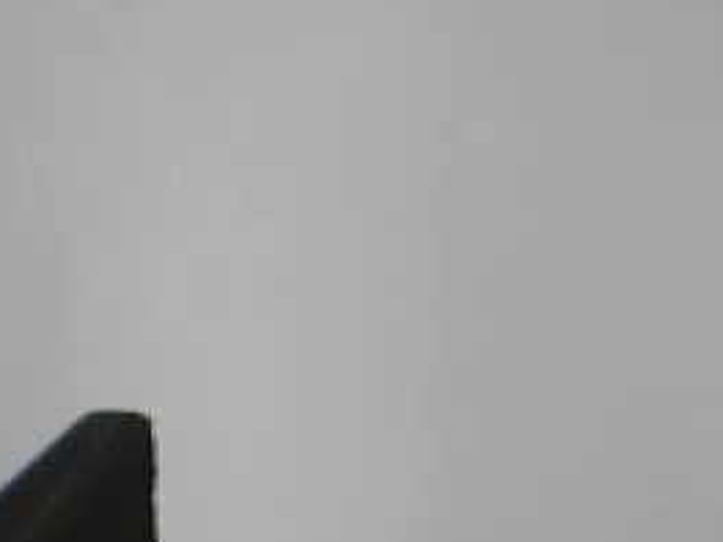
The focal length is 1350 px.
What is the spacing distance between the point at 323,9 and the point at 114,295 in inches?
5.23

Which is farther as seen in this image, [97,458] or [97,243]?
[97,243]

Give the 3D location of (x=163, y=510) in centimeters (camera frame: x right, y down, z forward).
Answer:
(-5.2, 6.3, 36.7)

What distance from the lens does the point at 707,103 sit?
1.463ft

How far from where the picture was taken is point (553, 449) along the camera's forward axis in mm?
375

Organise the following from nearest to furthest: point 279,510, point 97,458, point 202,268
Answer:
point 97,458 → point 279,510 → point 202,268

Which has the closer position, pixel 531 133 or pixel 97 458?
pixel 97 458

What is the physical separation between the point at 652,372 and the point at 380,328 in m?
0.081

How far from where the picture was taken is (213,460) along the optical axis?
14.75 inches

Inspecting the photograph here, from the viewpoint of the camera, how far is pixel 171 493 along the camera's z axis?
1.213 feet

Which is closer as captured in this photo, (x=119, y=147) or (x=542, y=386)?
(x=542, y=386)

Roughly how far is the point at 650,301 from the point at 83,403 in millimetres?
167

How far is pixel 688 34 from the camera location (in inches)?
18.28

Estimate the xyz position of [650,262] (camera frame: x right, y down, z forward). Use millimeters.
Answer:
(89, -2, 409)

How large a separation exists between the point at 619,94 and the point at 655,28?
0.115 ft

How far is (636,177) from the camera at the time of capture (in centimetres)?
42.9

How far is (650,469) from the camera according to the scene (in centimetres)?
37.1

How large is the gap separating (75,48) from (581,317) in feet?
0.639

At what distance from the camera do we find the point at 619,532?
36.0cm

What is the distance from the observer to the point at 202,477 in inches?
14.66

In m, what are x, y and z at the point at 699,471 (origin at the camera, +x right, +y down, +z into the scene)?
(0.094, 0.056, 0.370)

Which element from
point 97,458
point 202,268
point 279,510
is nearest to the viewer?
point 97,458

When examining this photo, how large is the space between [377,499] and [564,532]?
0.051m
